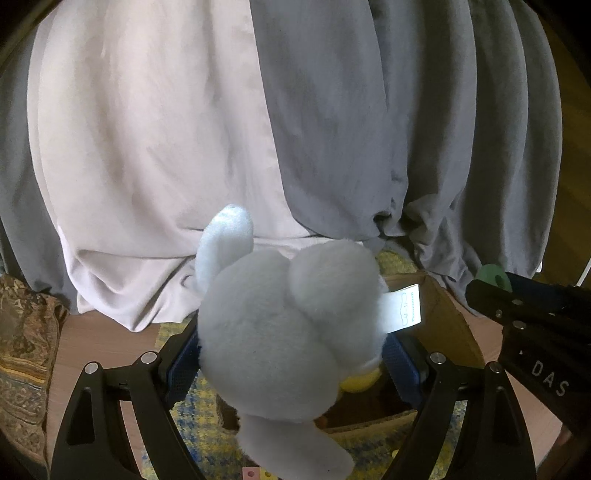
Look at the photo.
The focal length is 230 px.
[request] Is point (248, 216) farther from the camera than point (456, 183), or is it the other way around?
[reply] Point (456, 183)
[request] Taking point (216, 116) as the reference, how far behind it is point (298, 241) in depth?
[reply] 20.5 cm
[request] Give me the depth of point (435, 214).
[reply] 32.9 cm
[request] Say the depth of point (411, 278).
[reply] 24.3 cm
[request] Let me know the depth of point (330, 248).
[reply] 8.1 cm
[request] need distance point (216, 116) to point (435, 214)
[reply] 36.9 cm
